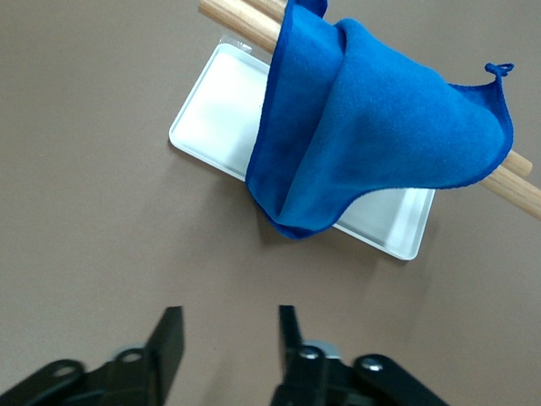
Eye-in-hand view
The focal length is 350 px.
* **wrist image vertical delta from the gripper's centerline to the towel located at column 368, row 141:** 86 millimeters up.
* **approach-axis distance from the fingertips to the towel located at column 368, row 141:** 29 millimeters.
* **the towel located at column 368, row 141 lateral position vs fingertips:** 71 millimeters right.
